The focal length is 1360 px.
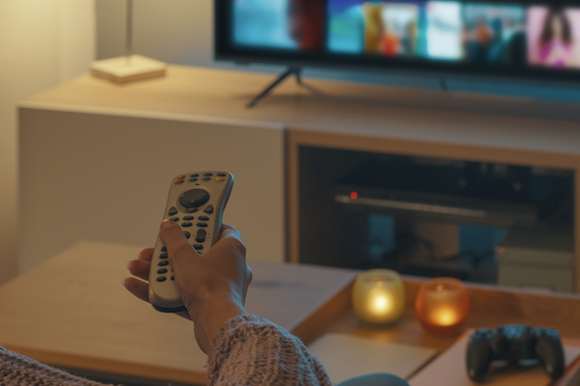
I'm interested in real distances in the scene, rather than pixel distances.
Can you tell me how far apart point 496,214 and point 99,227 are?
989 millimetres

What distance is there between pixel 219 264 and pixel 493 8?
2.38m

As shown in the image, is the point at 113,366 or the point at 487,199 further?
the point at 487,199

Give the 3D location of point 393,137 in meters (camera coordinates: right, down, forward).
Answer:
(0.24, -0.13, 3.21)

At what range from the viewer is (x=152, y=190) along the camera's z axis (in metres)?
3.38

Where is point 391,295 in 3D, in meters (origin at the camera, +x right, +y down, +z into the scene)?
(0.18, 0.18, 2.41)

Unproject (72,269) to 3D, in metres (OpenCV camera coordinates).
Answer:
(-0.41, 0.15, 2.57)

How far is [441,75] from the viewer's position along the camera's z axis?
3.43 metres

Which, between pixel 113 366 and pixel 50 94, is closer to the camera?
pixel 113 366

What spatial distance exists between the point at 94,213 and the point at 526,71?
1129 mm

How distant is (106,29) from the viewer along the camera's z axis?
12.9 ft

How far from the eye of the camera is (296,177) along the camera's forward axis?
3299 millimetres

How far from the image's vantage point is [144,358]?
7.04 feet

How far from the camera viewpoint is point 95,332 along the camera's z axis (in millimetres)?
2247

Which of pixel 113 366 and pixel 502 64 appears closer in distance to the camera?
pixel 113 366

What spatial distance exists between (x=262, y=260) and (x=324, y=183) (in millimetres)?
472

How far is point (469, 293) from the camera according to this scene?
8.20ft

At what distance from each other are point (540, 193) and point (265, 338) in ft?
8.07

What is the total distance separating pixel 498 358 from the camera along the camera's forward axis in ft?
7.06

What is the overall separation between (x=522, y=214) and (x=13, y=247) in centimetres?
137

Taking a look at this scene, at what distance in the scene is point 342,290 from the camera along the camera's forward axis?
2.48 m
